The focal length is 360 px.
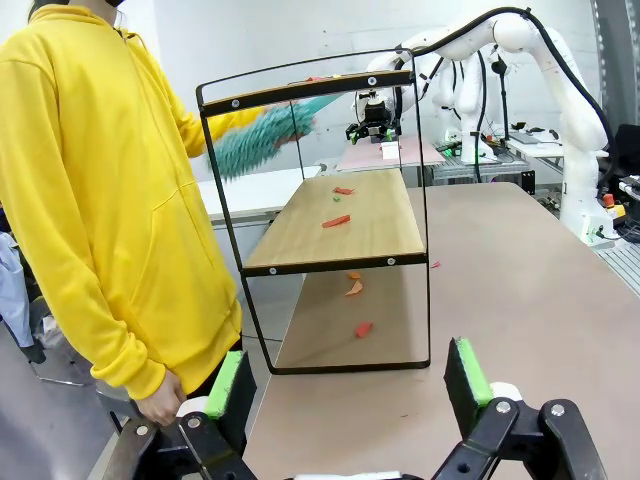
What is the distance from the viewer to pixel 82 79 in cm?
35.5

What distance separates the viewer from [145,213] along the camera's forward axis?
1.558 feet

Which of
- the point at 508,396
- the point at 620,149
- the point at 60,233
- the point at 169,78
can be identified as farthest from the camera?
the point at 620,149

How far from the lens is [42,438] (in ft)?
4.35

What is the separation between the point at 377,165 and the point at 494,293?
141.3 cm

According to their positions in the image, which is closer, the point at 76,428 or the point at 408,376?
the point at 408,376

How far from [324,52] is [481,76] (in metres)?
1.89

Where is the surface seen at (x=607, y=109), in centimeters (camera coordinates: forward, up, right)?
(261.7, 149.1, 280.3)

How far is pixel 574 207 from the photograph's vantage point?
860mm

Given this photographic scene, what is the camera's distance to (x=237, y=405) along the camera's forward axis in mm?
121

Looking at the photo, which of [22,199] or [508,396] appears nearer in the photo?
[508,396]

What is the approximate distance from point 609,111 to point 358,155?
2821 mm

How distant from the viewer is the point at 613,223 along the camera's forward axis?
919 mm

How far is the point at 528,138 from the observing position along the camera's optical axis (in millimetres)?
2060

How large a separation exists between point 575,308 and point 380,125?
0.69m

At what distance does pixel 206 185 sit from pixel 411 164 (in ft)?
3.51

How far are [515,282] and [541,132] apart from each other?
2.30 metres

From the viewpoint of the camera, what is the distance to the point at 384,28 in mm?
2886

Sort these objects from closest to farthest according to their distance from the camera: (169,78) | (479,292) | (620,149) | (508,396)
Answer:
1. (508,396)
2. (479,292)
3. (169,78)
4. (620,149)

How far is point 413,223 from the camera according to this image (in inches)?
17.13

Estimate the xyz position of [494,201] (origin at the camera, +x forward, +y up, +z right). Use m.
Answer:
(0.920, 0.157, 0.462)

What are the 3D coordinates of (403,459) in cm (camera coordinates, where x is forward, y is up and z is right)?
(31.4, -19.9, 7.5)

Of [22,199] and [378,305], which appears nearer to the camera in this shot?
[22,199]
